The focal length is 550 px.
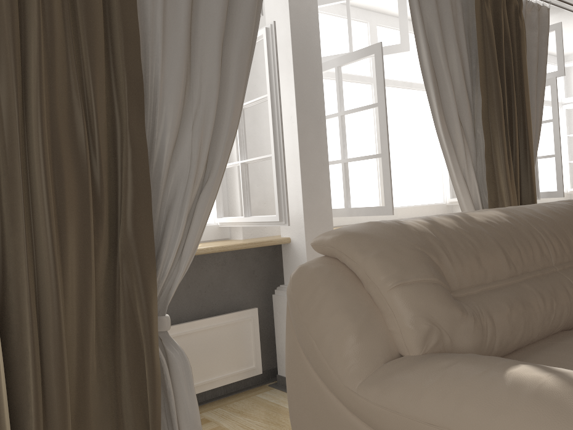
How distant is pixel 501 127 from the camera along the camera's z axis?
3.05m

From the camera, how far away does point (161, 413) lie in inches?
70.3

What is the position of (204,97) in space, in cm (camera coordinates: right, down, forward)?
(-30, -44, 202)

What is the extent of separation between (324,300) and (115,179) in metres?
0.81

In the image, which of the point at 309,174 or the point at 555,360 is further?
the point at 309,174

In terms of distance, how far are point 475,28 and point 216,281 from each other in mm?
2075

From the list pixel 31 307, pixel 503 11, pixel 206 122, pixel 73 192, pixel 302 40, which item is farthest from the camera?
pixel 503 11

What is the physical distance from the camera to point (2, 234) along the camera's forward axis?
62.4 inches

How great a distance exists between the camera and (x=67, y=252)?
1630mm

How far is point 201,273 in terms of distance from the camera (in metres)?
2.82

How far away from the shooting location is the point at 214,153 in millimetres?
2088

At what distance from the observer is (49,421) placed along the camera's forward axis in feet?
5.18

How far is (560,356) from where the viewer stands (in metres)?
1.59

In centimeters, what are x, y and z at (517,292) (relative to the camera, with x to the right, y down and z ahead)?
(76, 26, 179)

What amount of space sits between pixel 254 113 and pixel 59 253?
1.66 meters

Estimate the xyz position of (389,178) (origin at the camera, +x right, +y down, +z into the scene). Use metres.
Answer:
(0.54, -0.19, 2.87)

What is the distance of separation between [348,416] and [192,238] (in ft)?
2.75

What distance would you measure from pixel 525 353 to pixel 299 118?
5.19 feet

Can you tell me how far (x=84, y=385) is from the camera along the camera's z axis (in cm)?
168

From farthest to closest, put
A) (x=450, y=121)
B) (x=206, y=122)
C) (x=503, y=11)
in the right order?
(x=503, y=11), (x=450, y=121), (x=206, y=122)

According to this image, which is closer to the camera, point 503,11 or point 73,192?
point 73,192

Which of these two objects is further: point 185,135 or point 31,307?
point 185,135

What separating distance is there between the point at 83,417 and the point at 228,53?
4.54 ft
